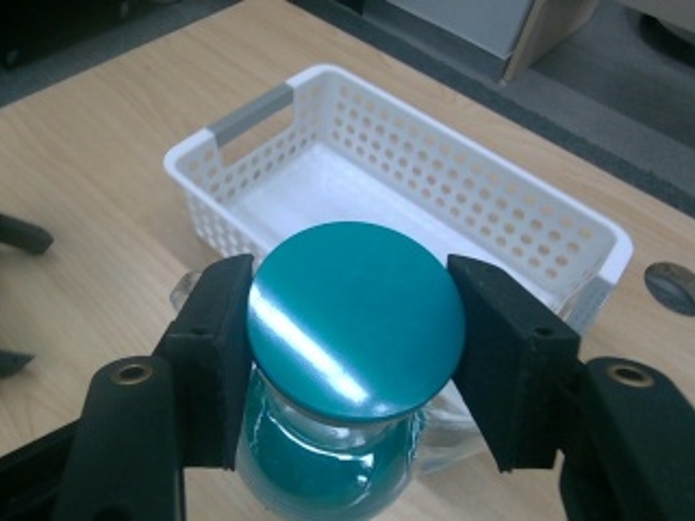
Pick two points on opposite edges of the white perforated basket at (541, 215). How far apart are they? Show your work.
True span ≈ 29.3 cm
Opposite edges: (186, 140), (626, 233)
Span in pixels = √((626 − 186)² + (233 − 140)²) = 450 px
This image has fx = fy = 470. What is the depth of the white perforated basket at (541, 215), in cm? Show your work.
Distance = focal length × true span ÷ span in pixels = 470 × 29.3 ÷ 450 = 30.6 cm
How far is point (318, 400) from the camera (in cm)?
7.5
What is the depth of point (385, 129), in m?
0.378
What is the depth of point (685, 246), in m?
0.388
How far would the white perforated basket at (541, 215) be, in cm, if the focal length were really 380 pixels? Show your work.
Distance = focal length × true span ÷ span in pixels = 380 × 29.3 ÷ 450 = 24.7 cm
